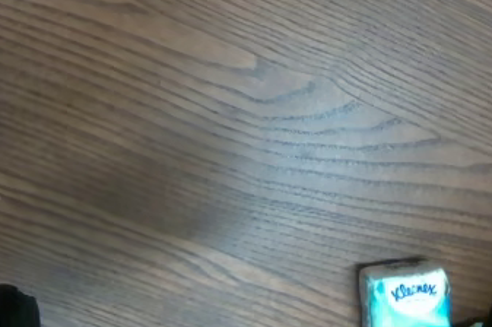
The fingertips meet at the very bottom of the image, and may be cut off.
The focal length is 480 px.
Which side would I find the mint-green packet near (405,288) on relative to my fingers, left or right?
right
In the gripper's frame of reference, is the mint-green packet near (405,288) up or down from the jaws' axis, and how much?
0.130 m down
